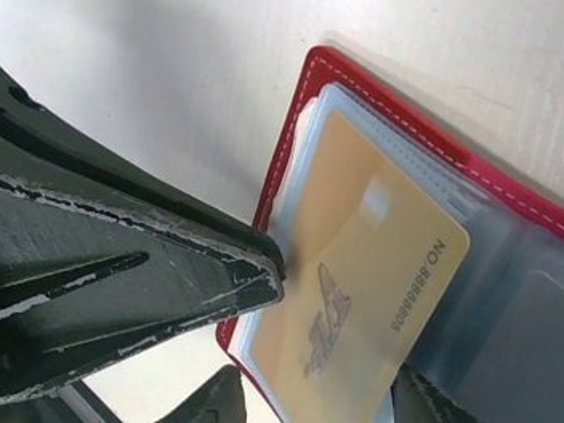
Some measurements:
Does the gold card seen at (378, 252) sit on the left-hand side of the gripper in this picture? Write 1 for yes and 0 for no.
0
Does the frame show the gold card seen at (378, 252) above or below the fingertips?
above
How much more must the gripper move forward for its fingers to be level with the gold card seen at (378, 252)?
2.7 cm
